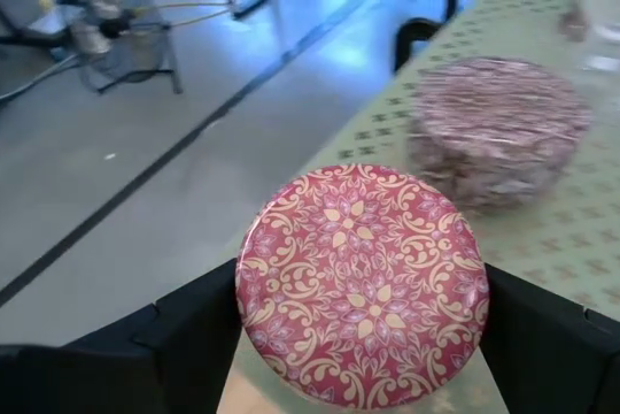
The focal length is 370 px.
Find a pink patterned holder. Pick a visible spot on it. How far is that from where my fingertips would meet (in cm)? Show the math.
Where the fingertips would meet: at (354, 275), depth: about 11.0 cm
Pink patterned holder: at (498, 130), depth: about 12.4 cm
Forward = object depth - fingertip depth = 12.4 - 11.0 = 1.4 cm
Right of the fingertips: about 5.0 cm
Down from the fingertips: about -4.6 cm
Straight-line distance = sqrt(forward^2 + right^2 + down^2) = sqrt(1.4^2 + 5.0^2 + (-4.6)^2) = 6.9 cm
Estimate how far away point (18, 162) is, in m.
1.717
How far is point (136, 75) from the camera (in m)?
1.996
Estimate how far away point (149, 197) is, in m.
1.475
